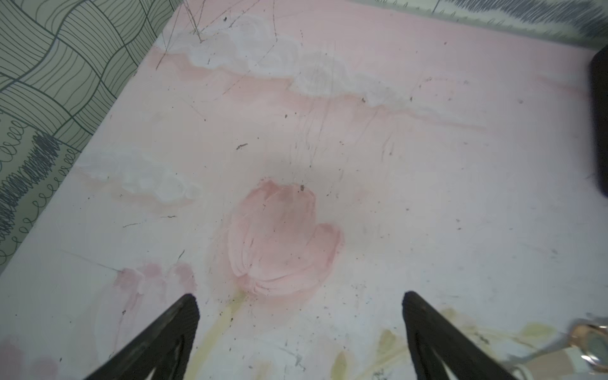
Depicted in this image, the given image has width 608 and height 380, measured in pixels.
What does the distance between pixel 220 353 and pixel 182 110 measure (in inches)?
9.64

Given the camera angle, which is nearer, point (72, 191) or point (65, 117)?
point (72, 191)

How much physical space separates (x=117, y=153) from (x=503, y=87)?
46.5 cm

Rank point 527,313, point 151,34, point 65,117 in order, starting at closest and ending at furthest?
1. point 527,313
2. point 65,117
3. point 151,34

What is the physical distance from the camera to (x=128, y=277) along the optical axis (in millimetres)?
201

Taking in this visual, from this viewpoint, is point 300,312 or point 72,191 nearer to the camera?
point 300,312

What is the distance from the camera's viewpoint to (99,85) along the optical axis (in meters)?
0.28

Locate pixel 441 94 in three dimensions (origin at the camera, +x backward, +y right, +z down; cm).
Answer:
(-25.8, 17.2, -10.4)

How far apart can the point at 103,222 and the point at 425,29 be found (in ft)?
1.48

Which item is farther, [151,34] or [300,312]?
[151,34]

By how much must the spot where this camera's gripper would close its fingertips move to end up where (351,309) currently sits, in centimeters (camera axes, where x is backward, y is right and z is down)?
(-9.3, 4.6, 5.3)

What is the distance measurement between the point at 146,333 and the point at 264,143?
0.638 feet

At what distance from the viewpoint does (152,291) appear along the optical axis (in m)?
0.20

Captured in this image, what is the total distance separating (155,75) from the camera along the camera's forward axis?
0.908ft

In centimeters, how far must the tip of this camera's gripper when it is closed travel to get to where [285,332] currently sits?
11.3

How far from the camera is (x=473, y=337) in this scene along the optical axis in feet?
0.59

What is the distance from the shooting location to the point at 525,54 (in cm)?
27.4

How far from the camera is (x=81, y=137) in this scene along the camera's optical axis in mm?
267

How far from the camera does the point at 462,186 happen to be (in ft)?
0.73

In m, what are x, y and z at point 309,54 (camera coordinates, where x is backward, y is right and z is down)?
(-0.283, 0.012, -0.163)

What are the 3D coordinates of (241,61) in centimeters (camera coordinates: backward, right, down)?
(-28.1, -7.7, -15.4)

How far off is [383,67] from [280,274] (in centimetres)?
26.5

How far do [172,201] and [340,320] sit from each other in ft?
0.65

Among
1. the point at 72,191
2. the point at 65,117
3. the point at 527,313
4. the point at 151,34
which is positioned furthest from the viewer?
the point at 151,34

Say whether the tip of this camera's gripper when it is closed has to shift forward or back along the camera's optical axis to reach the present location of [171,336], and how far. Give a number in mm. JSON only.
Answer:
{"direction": "back", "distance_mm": 18}

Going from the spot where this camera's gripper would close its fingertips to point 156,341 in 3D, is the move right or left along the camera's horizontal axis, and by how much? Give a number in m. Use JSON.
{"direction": "left", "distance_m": 0.048}

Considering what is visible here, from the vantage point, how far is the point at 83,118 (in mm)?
271
